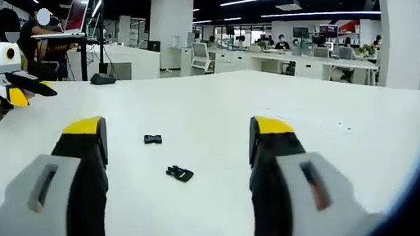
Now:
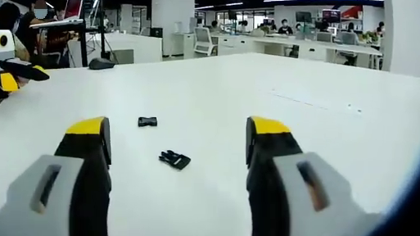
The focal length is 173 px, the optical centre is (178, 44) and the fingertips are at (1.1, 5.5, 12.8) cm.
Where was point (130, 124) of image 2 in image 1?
[136, 141]
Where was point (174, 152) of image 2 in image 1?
[179, 167]
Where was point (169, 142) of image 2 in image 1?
[173, 157]
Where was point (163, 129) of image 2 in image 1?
[168, 147]
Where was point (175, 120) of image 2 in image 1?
[177, 136]
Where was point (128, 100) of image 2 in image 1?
[131, 116]
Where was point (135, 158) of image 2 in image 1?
[143, 172]
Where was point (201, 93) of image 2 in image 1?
[201, 111]
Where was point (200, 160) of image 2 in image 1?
[202, 173]
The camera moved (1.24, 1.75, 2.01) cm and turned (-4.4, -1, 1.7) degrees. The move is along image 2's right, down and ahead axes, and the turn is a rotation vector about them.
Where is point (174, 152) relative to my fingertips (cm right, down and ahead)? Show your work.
In image 1: (179, 167)
Lens distortion: too large to triangulate
Depth by eye ≈ 16.7 cm
Right of the camera ≈ -0.4 cm
Down from the camera ≈ 12.1 cm
Offset = (right, down, depth) − fingertips = (-0.4, 12.1, 16.7) − (1.1, 5.5, 12.8) = (-1.5, 6.6, 3.9) cm
Between the fingers? no
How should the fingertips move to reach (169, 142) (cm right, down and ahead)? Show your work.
In image 1: (173, 157)
Lens distortion: too large to triangulate
Depth by eye ≈ 19.4 cm
Right of the camera ≈ -1.1 cm
Down from the camera ≈ 12.3 cm
Offset = (right, down, depth) − fingertips = (-1.1, 12.3, 19.4) − (1.1, 5.5, 12.8) = (-2.2, 6.8, 6.6) cm
Between the fingers? no
